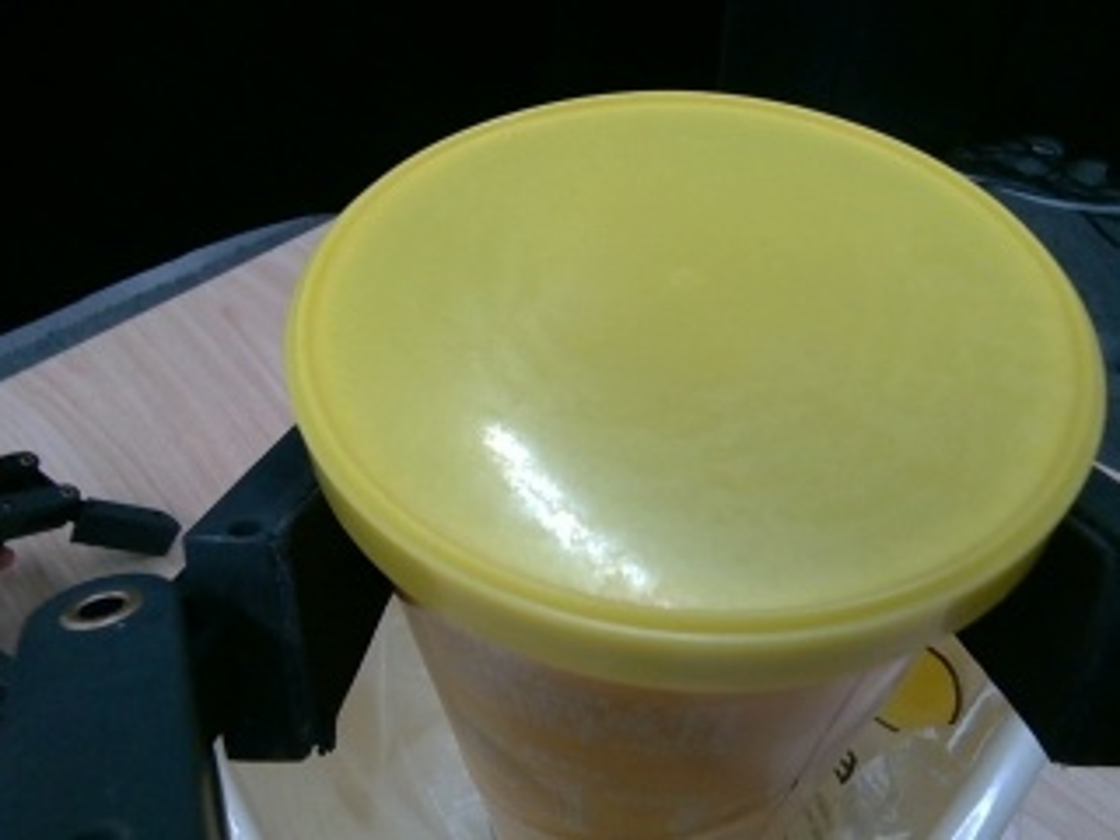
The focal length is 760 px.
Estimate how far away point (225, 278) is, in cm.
50.6
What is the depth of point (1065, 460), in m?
0.06
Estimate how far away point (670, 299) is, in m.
0.07
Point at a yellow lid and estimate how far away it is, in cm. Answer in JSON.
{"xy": [694, 355], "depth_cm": 7.1}
